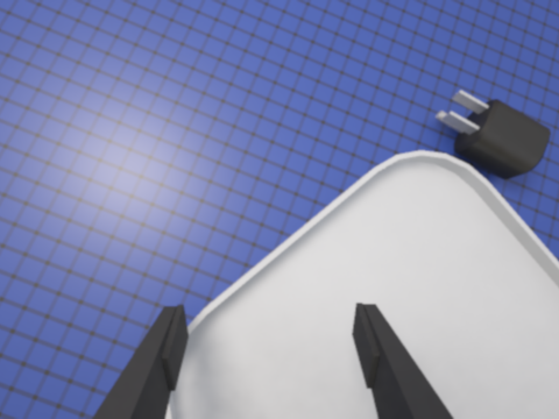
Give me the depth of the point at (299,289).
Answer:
16.4 centimetres
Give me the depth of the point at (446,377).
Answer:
16.7 centimetres
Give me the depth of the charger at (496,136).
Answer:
16.7 centimetres
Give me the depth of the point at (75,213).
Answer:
15.8 centimetres
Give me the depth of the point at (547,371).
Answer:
17.5 centimetres
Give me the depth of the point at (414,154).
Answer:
17.4 centimetres
